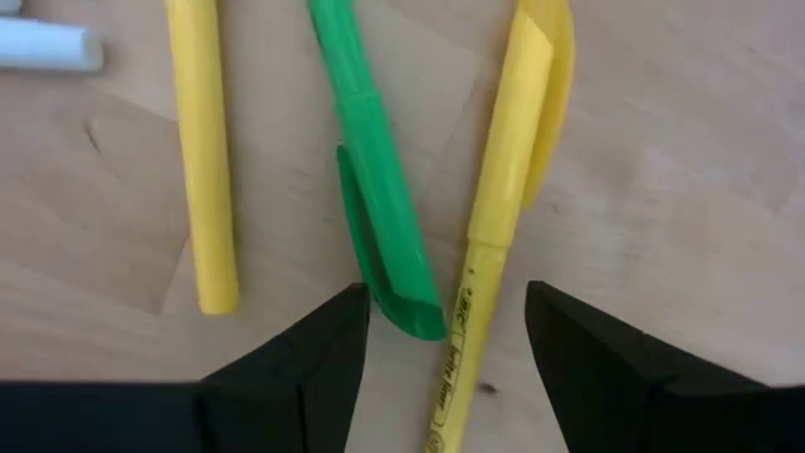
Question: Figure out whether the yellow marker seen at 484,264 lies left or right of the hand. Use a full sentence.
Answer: Aligning the TCP with the yellow marker seen at 484,264 requires a shift to the right.

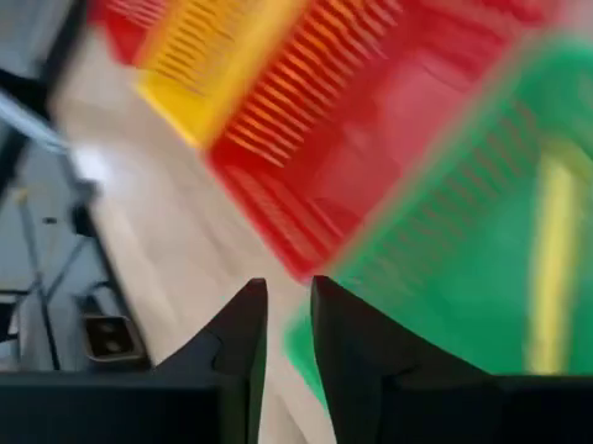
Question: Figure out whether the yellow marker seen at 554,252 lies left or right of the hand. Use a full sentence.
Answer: Aligning the TCP with the yellow marker seen at 554,252 requires a shift to the right.

